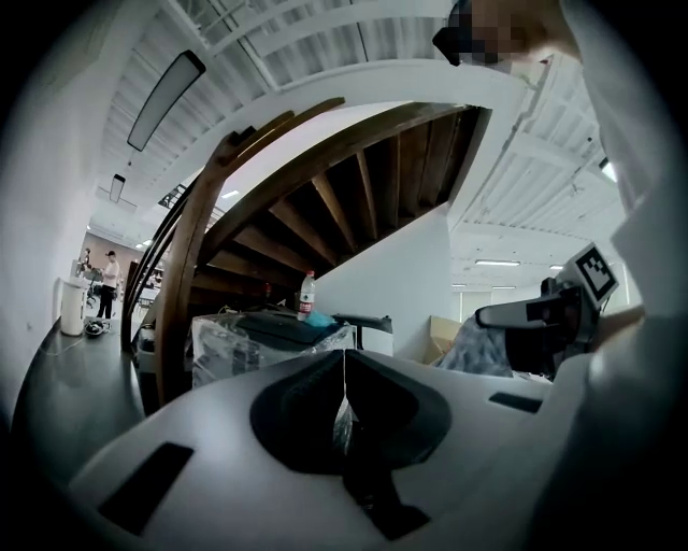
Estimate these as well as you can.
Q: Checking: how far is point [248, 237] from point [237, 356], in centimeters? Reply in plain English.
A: They're about 73.8 centimetres apart.
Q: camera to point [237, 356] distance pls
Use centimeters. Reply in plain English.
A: It's about 44.2 centimetres away.
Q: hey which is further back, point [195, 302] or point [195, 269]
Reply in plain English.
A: Point [195, 302] is further away.
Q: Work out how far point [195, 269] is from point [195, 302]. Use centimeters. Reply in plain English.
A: Roughly 43.6 centimetres.
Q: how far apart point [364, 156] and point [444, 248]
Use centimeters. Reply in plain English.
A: approx 138.8 centimetres
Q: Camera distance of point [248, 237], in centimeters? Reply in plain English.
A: I'd estimate 93.3 centimetres.
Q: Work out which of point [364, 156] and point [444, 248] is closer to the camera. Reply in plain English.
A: Point [364, 156] is nearer.
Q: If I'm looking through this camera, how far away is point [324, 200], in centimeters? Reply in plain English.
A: I'd say 92.4 centimetres.
